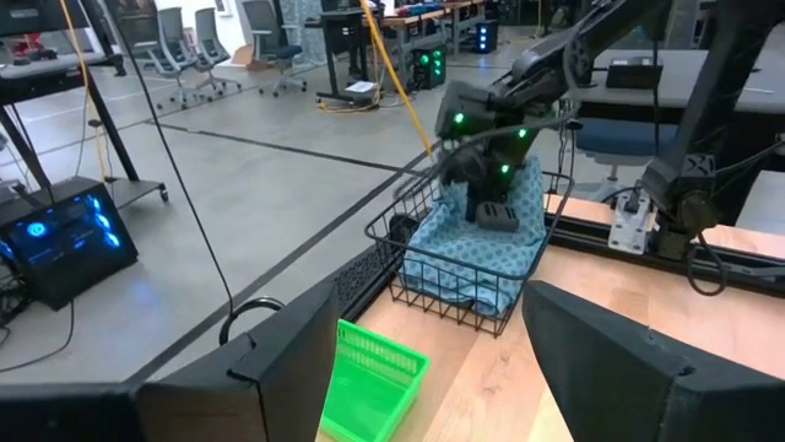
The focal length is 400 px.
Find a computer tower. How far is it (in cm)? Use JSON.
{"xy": [66, 244], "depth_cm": 195.8}
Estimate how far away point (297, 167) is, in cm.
315.0
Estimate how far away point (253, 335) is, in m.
0.073
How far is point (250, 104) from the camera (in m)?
4.833
